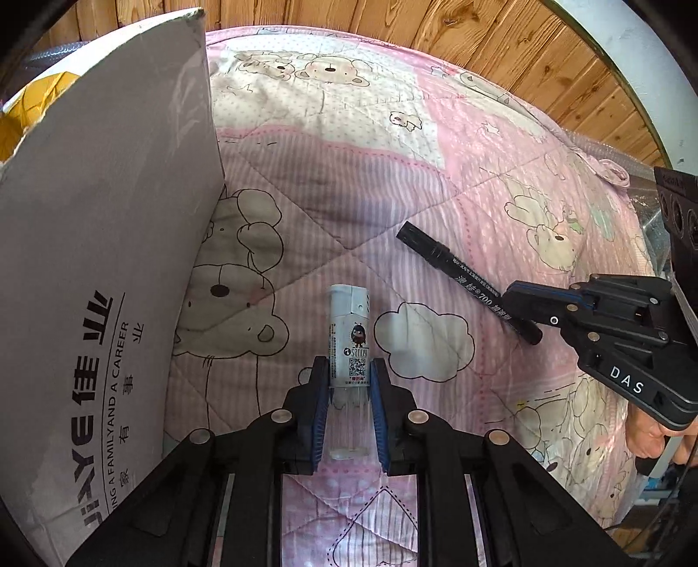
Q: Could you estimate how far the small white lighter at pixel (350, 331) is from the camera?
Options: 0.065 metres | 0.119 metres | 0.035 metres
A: 0.119 metres
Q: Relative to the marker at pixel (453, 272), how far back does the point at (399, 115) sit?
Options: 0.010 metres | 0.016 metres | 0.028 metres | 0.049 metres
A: 0.049 metres
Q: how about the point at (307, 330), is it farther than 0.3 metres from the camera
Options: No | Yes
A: No
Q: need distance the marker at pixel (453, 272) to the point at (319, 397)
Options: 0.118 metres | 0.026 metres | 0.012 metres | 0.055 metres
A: 0.118 metres
